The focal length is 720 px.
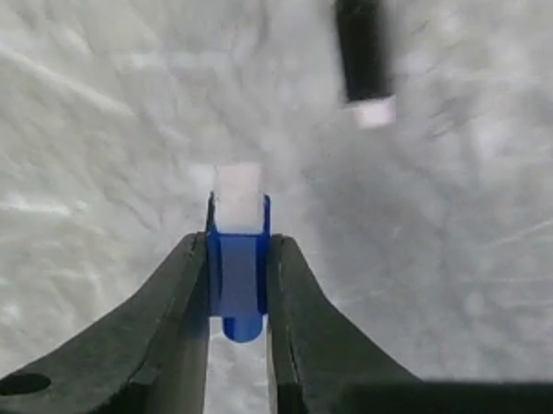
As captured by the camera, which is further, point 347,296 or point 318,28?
point 347,296

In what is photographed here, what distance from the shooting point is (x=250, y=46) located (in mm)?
182

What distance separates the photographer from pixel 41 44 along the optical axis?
0.18 metres

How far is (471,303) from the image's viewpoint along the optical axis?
0.22 metres

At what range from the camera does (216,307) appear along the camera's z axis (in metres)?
0.14

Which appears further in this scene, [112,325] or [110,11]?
[110,11]

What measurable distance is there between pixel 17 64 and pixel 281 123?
73 mm

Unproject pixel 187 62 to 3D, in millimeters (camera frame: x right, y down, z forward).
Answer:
(-23, -38, 185)

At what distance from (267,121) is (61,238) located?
7.6 centimetres

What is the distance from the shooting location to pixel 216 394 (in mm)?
253

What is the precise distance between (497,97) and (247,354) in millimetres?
117

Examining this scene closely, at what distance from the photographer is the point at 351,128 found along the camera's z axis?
0.632 ft

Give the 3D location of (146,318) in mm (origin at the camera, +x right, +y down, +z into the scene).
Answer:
(-18, 15, 98)

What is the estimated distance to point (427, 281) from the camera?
0.22 metres

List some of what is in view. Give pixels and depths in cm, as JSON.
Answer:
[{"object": "black cap", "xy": [360, 39], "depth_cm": 17.3}]

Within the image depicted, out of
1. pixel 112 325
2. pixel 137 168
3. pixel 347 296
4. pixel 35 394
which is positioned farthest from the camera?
pixel 347 296

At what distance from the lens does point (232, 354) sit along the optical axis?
9.53 inches

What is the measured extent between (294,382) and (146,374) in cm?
1.6
